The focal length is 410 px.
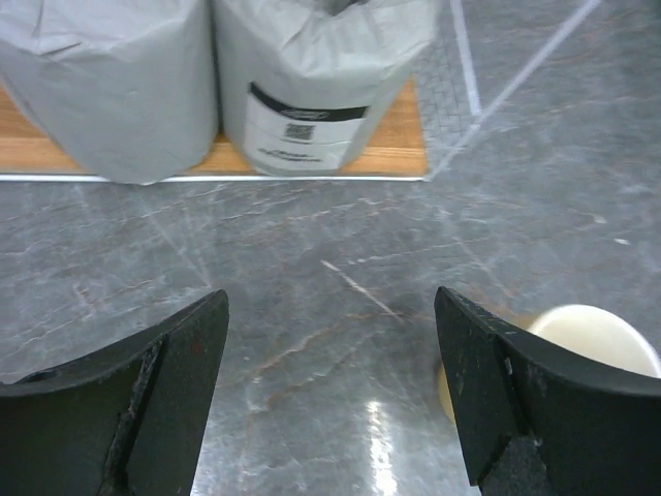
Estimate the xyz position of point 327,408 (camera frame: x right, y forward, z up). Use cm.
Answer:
(-0.5, 24.9, -9.8)

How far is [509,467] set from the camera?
87 mm

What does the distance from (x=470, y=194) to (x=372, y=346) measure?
0.144m

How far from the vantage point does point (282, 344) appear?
0.835 feet

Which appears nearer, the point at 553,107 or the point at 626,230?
the point at 626,230

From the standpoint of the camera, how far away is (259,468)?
232mm

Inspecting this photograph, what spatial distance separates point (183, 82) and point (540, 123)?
303 millimetres

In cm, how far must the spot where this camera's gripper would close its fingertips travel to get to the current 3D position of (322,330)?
11.8

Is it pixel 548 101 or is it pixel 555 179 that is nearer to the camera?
pixel 555 179

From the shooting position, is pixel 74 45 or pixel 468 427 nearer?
pixel 468 427

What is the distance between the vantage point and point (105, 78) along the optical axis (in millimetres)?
164

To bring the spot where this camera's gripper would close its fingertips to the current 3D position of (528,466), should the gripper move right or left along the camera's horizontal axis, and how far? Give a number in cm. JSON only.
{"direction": "right", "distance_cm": 3.9}

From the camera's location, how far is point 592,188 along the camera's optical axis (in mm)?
346

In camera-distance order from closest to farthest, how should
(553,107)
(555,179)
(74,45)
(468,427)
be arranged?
(468,427) < (74,45) < (555,179) < (553,107)

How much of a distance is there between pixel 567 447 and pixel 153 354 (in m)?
0.083

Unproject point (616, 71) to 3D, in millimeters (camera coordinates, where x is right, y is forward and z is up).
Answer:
(277, 395, 176)

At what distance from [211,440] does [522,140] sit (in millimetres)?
328

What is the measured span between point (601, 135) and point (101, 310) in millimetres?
426

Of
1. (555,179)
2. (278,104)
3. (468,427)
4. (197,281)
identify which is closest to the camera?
(468,427)

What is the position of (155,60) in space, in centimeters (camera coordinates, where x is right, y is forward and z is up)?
(-7.7, 16.9, 8.0)

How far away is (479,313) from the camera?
0.380 ft

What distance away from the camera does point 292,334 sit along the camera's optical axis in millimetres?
258

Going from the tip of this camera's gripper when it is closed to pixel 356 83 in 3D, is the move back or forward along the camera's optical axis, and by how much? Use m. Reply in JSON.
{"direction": "forward", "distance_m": 0.033}

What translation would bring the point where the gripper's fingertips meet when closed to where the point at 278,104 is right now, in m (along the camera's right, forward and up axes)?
(-0.026, 0.044, 0.088)

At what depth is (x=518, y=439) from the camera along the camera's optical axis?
0.082 m

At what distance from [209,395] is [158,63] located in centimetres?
13.8

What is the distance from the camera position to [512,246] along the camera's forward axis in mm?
312
